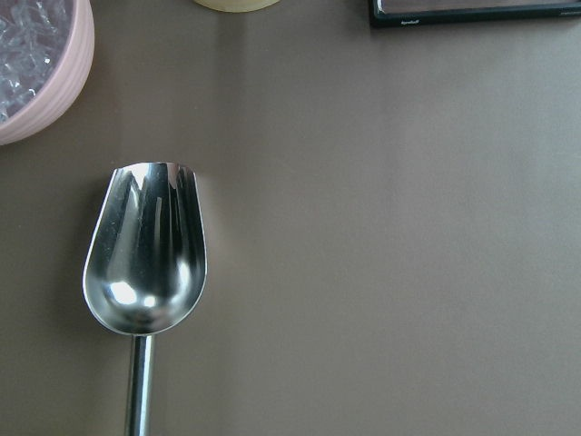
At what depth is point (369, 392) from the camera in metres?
0.371

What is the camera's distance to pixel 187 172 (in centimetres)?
36.0

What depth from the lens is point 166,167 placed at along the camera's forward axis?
1.216 feet

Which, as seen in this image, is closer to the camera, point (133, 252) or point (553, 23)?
point (133, 252)

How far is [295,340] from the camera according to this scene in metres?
0.373

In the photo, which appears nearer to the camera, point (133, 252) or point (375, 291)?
point (133, 252)

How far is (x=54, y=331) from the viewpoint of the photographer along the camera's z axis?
1.223 ft

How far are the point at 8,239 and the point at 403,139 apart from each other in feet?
1.211

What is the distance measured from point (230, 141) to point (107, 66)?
0.438ft

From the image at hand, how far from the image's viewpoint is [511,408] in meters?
0.371

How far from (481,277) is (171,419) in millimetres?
303

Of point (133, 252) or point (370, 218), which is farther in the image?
point (370, 218)

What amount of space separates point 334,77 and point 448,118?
4.40 inches

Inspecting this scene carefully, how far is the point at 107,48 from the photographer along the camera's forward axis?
1.275 feet

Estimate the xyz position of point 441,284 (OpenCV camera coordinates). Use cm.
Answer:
(13.5, 6.1, 37.7)

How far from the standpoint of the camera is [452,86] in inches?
15.26

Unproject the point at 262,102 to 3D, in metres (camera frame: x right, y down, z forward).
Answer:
(-0.026, -0.105, 0.386)

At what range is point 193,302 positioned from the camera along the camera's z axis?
1.098 ft

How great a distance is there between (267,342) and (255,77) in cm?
24.1

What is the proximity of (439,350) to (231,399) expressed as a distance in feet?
0.621

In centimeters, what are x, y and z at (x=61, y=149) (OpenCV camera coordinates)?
(-21.0, -6.1, 38.3)
